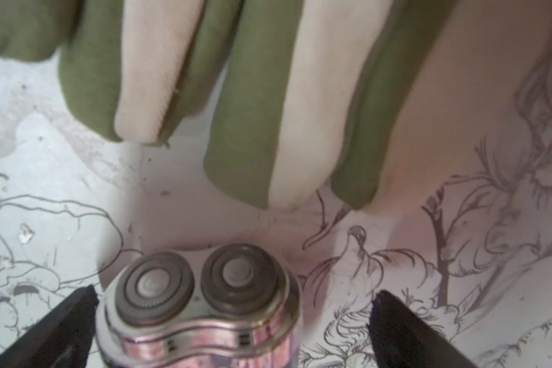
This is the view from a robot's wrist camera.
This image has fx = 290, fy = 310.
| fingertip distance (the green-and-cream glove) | 0.08m. |
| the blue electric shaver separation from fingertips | 0.03m. |
